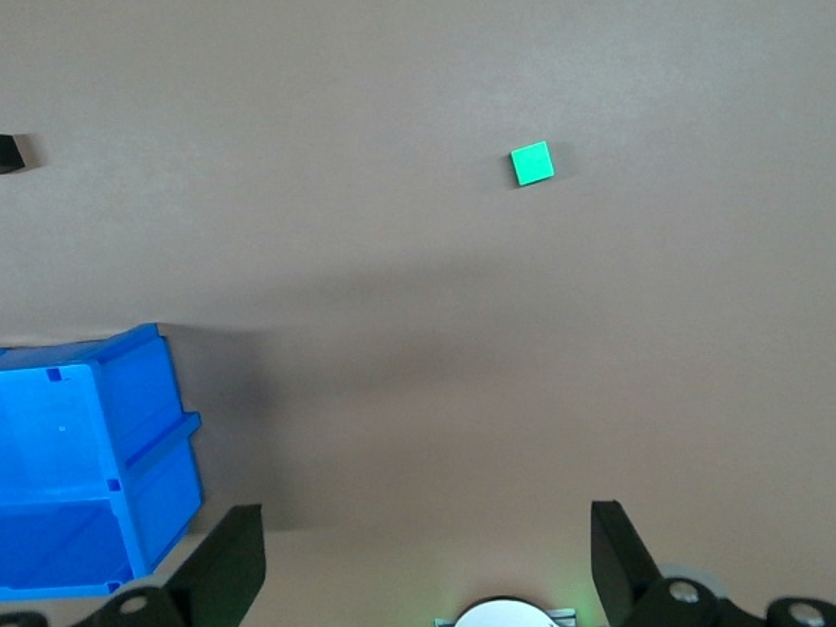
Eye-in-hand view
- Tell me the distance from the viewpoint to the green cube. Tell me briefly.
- Approximately 55.7 cm.
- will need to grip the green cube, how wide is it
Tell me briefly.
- roughly 3.7 cm
